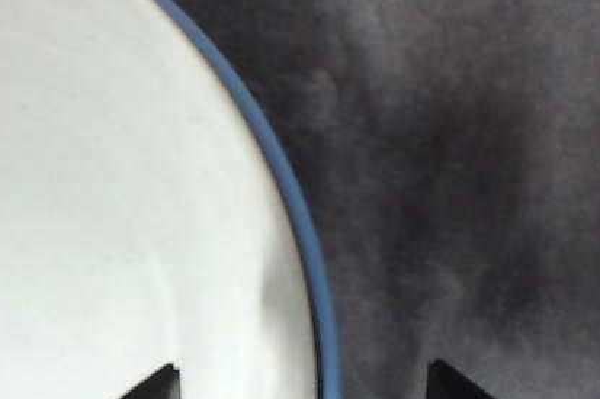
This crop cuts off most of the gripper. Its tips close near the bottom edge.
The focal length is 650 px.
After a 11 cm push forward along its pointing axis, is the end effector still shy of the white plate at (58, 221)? No.
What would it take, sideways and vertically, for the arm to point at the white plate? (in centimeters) 6.1 cm to the left, 1.4 cm up.
